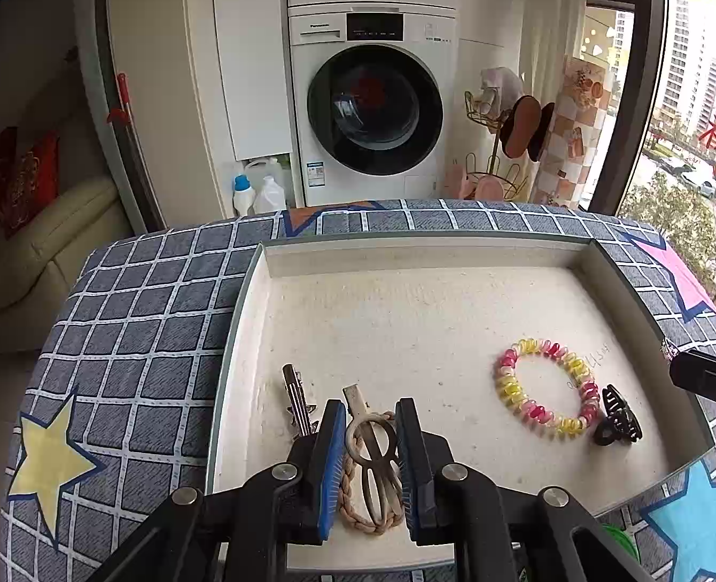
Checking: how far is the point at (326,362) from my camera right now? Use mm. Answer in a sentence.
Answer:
The point at (326,362) is at a depth of 198 millimeters.
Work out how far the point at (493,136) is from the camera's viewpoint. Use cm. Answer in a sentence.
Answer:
Seen from the camera, the point at (493,136) lies at a depth of 120 centimeters.
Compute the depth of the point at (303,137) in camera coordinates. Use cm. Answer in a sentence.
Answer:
The point at (303,137) sits 117 centimeters from the camera.
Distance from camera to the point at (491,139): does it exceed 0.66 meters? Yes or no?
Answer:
yes
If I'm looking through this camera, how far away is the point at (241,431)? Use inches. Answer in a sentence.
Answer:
The point at (241,431) has a depth from the camera of 6 inches.
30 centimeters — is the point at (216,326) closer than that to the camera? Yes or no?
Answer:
yes
